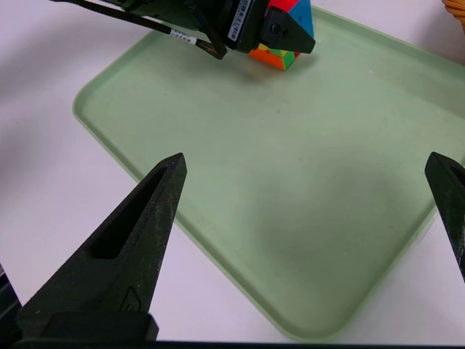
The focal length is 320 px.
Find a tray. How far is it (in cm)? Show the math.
Pixel: (308, 139)
Opposite edges: (187, 234), (386, 35)
Size in the image = √((386 - 187)² + (234 - 35)²) = 281 px
Real size ≈ 27.1 cm
Depth = focal length × real size / size in the image = 320 × 27.1 / 281 = 30.9 cm
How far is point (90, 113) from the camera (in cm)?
36.3
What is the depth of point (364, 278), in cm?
22.5
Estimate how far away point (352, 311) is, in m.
0.217
